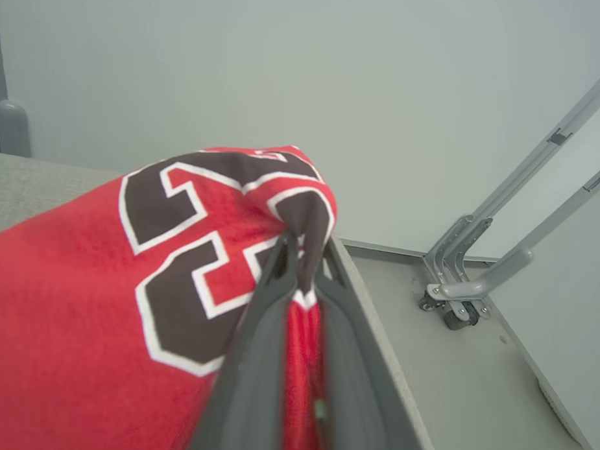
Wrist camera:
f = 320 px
distance the point at (15, 17) to the point at (513, 41) (m)	0.72
depth reading for the point at (513, 41) (m)	0.52
the point at (552, 44) distance from viewpoint (m)	0.53
